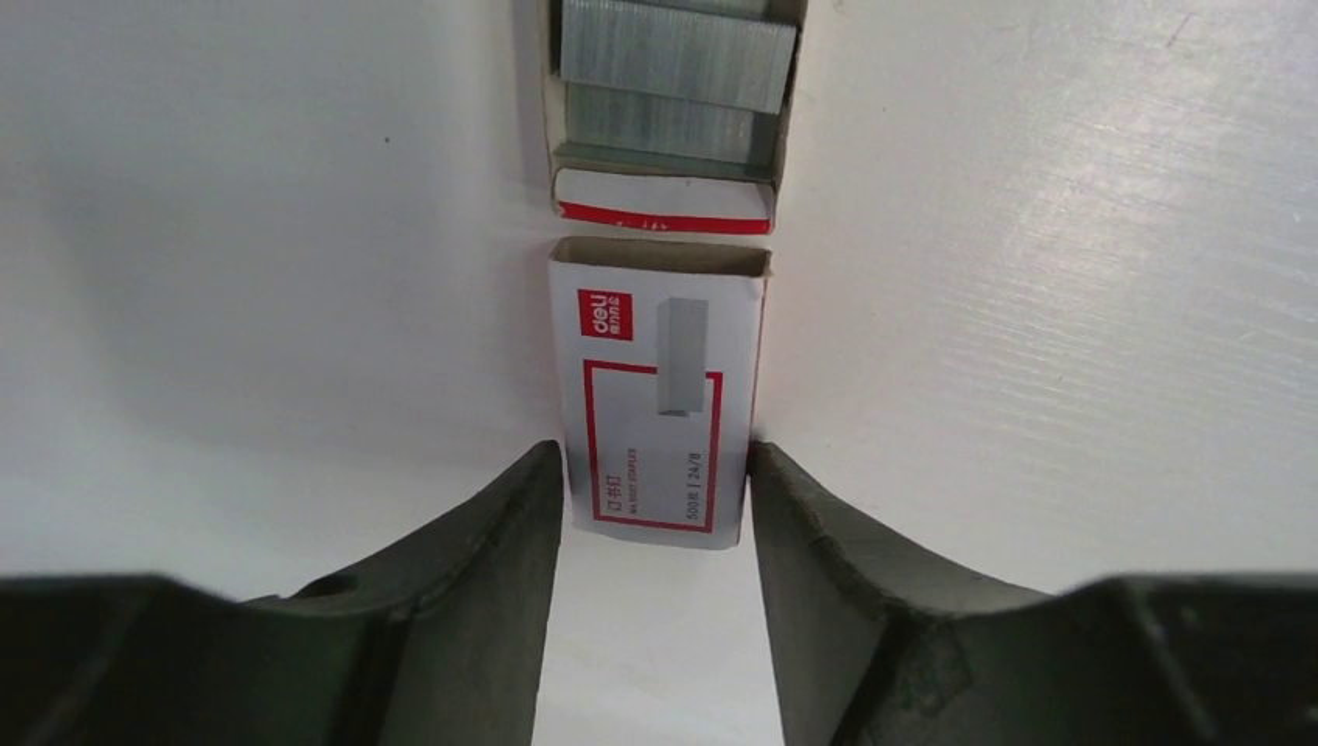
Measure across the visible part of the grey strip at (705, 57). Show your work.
Actual size ≈ 3.4 cm
Edges: (561, 35), (788, 70)
Apparent size = √((788 - 561)² + (70 - 35)²) = 230 px
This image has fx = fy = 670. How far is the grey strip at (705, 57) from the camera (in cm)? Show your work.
Distance = focal length × actual size / apparent size = 670 × 3.4 / 230 = 9.9 cm
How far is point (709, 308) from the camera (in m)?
0.12
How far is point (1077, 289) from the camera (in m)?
0.12
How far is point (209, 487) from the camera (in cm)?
18.2
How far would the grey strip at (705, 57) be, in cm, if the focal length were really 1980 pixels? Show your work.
Distance = focal length × actual size / apparent size = 1980 × 3.4 / 230 = 29.3 cm
